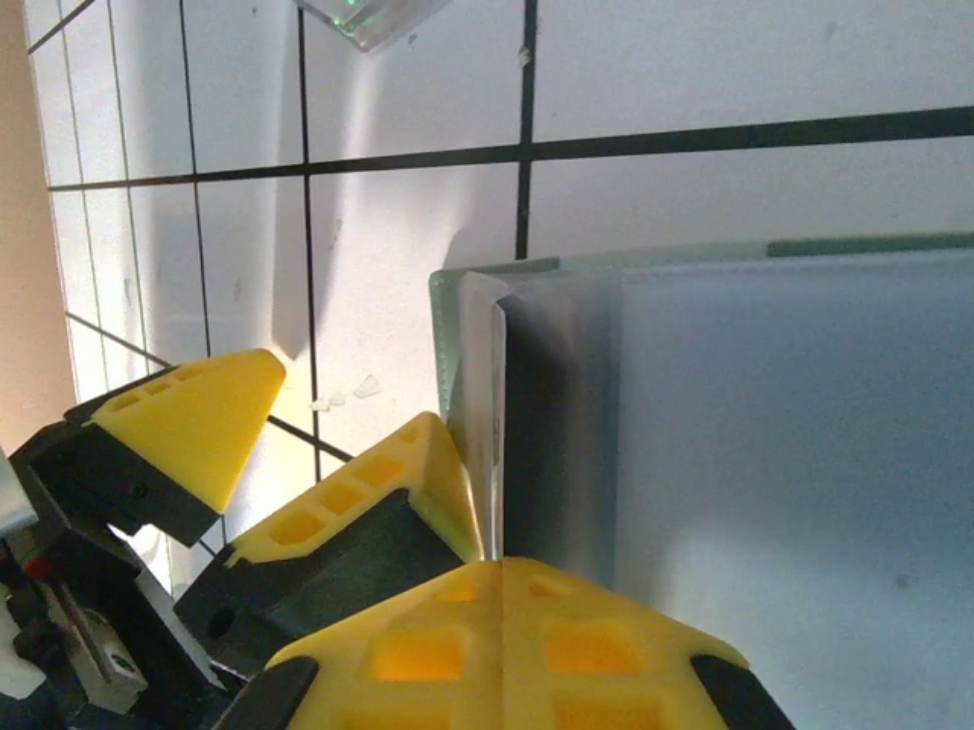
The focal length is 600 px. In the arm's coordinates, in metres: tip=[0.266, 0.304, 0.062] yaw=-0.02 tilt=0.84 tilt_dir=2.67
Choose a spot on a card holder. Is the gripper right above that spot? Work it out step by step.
Card holder: pixel (793, 425)
Where the gripper would land: (640, 520)
Error right in the image ≈ 0.028 m
Error up in the image ≈ 0.024 m
Image right, in the arm's axes = (cos(yaw), sin(yaw)) = (cos(-0.02), sin(-0.02)) = (1.000, -0.020)
Image up, in the arm's axes = (-sin(yaw), cos(yaw)) = (0.020, 1.000)
Move = error right × image right + error up × image up = 0.028 × (1.000, -0.020) + 0.024 × (0.020, 1.000) = (0.028, 0.023) m
Target = tip + move = (0.266, 0.304) + (0.028, 0.023) = (0.294, 0.327) m
Length of the move = √(0.028² + 0.023²) = 0.036 m
Lined up (within 0.02 m)? 0.036 ≥ 0.02, so no
